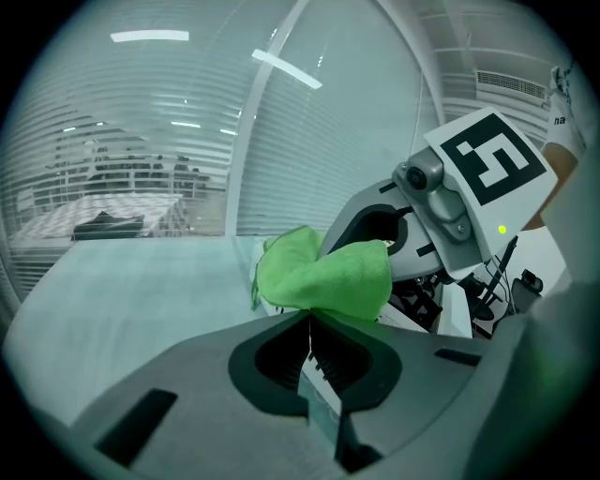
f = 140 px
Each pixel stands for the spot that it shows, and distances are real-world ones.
The segment joining the spot at (370,212) and the spot at (261,186) has a length of 38.3 cm.
Comparing how far the spot at (227,181) and the spot at (370,212) are from the camera, the farther is the spot at (227,181).
From where the picture was taken, the spot at (386,213) is about 11.1 cm away.
